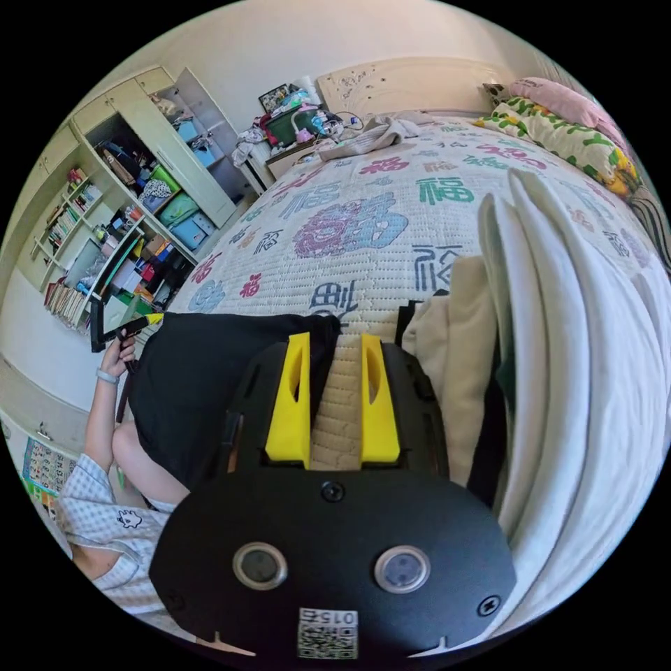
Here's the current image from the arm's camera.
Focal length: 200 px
Is point (321, 240) in front of point (193, 221), as seen from the camera?
Answer: yes
Is point (166, 262) in front of point (368, 246), as seen from the camera?
Answer: no
Is point (384, 191) in front of point (400, 302), as seen from the camera?
Answer: no
What distance is point (301, 249) from the camera at? (in centimetres)
Answer: 30.0 cm
Measure the straight-line distance from point (193, 221) to point (166, 262). (in centimetres)
Answer: 62.8 cm
Point (321, 240) to point (368, 246), how far? (in centimetres)
Answer: 8.8 cm
distance from point (400, 302) to point (384, 191)? (in centimetres)
Answer: 26.9 cm
